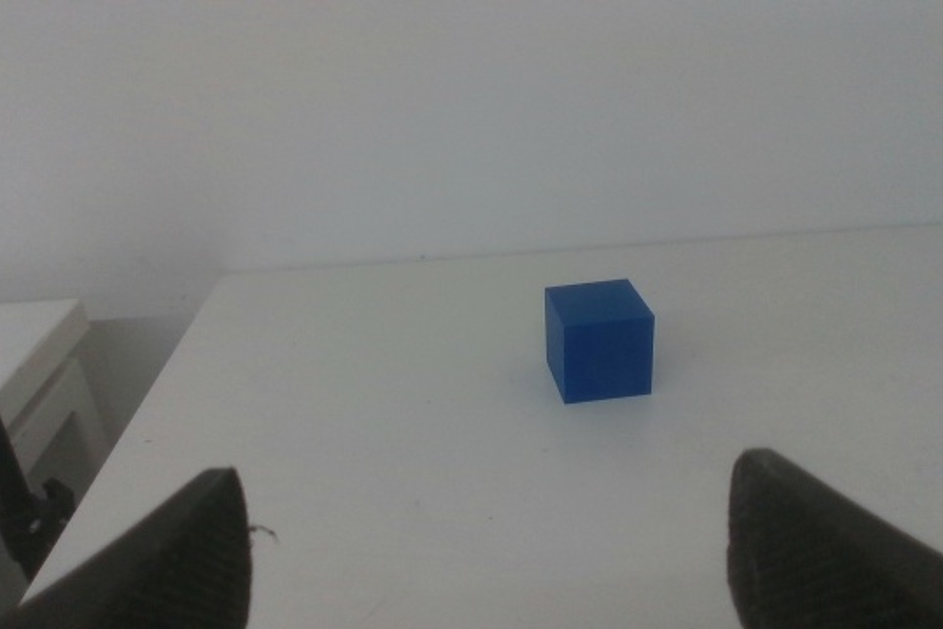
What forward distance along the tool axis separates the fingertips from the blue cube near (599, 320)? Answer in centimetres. Still 28.8 centimetres.
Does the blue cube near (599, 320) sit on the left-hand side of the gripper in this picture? no
